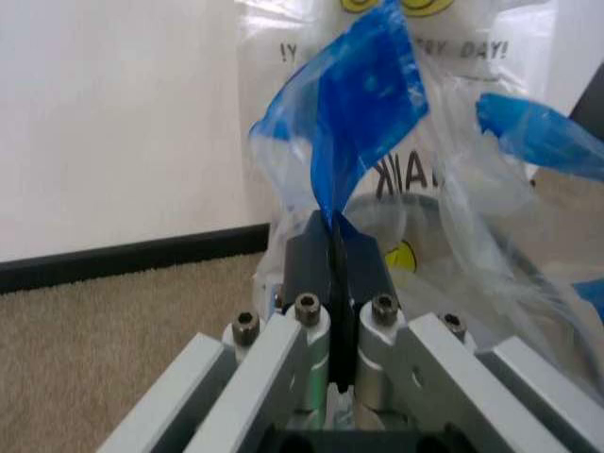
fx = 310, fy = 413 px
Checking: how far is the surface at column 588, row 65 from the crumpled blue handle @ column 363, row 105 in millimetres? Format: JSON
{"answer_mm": 666}

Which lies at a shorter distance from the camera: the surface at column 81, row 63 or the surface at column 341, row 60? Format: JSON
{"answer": "surface at column 341, row 60"}

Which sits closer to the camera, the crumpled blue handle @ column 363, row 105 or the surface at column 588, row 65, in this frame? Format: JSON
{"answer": "crumpled blue handle @ column 363, row 105"}

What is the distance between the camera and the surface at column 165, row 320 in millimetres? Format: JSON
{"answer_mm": 496}

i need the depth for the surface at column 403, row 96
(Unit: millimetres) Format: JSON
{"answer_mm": 144}

